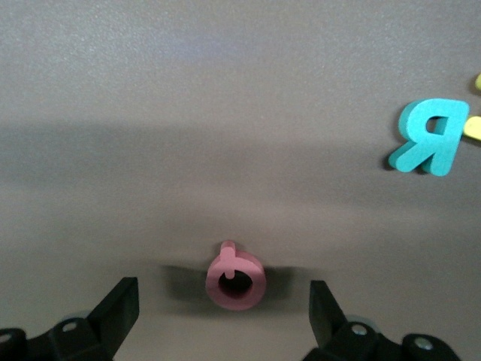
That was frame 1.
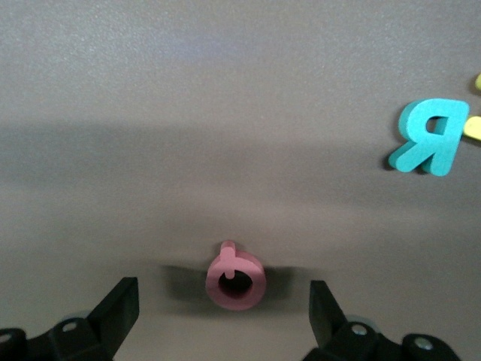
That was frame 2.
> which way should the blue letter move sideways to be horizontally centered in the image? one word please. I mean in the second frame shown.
Left.
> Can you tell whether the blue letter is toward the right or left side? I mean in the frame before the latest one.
Right.
